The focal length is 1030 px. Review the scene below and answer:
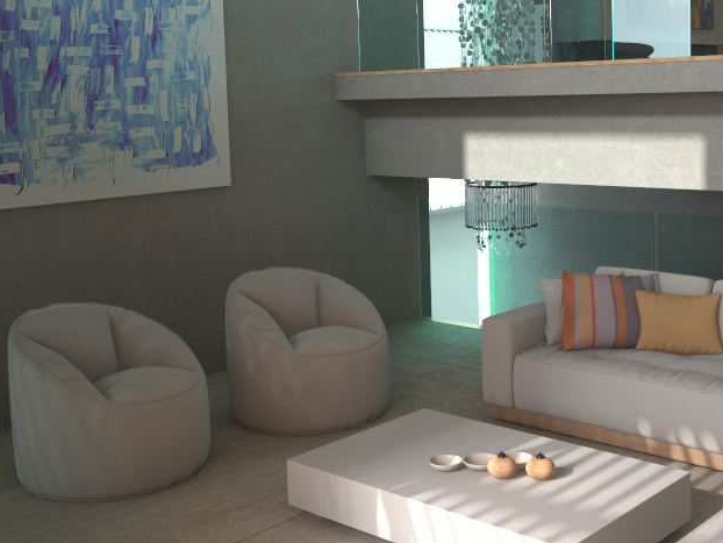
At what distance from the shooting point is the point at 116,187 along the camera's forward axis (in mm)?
6238

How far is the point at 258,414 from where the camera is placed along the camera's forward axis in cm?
565

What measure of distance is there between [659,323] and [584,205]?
310 cm

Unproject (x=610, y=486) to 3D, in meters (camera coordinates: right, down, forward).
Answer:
(0.98, 0.84, 4.05)

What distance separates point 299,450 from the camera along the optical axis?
538cm

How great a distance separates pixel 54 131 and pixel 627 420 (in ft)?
11.5

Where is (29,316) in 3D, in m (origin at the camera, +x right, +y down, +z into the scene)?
(-1.61, 0.21, 5.16)

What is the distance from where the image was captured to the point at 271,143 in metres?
7.09

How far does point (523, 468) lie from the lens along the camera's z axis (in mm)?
4260

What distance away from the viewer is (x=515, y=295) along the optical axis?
758cm

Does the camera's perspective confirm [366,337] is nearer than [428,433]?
No

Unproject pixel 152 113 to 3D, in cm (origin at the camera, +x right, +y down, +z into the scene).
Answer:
(-128, -97, 636)

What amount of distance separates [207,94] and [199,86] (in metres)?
0.08

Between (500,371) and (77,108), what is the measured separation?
2844mm

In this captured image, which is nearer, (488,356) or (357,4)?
(488,356)

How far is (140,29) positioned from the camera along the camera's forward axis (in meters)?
6.23

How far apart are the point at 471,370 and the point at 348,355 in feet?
4.56

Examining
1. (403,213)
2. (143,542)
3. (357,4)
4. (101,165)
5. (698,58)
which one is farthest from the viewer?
(403,213)

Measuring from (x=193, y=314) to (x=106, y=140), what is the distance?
129 centimetres

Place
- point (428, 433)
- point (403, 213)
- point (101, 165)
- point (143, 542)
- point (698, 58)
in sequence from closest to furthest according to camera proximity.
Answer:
1. point (143, 542)
2. point (428, 433)
3. point (698, 58)
4. point (101, 165)
5. point (403, 213)

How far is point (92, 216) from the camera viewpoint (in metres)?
6.18

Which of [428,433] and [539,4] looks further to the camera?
[539,4]

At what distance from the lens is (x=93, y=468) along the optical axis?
478 centimetres
